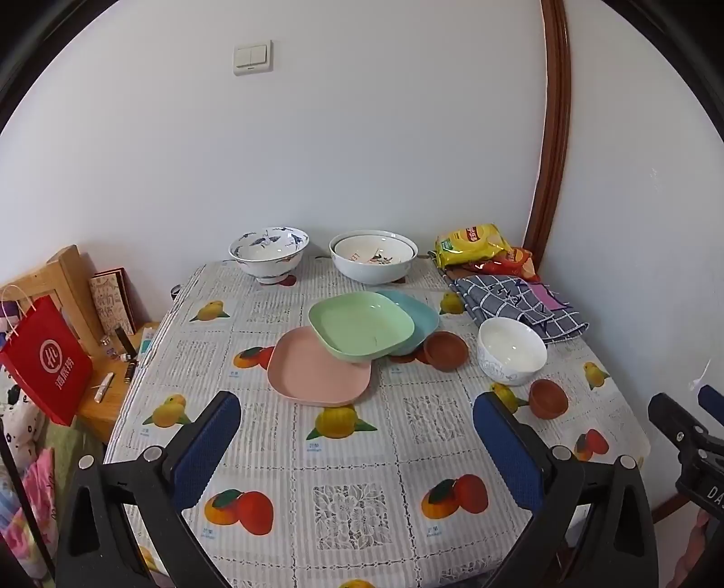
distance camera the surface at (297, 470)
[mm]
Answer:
Roughly 281 mm.
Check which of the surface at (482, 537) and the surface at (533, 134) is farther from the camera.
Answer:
The surface at (533, 134).
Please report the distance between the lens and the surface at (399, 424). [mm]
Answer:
Roughly 339 mm.
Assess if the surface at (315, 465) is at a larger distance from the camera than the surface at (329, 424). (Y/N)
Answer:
N.
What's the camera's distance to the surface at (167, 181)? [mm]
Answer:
Roughly 525 mm.
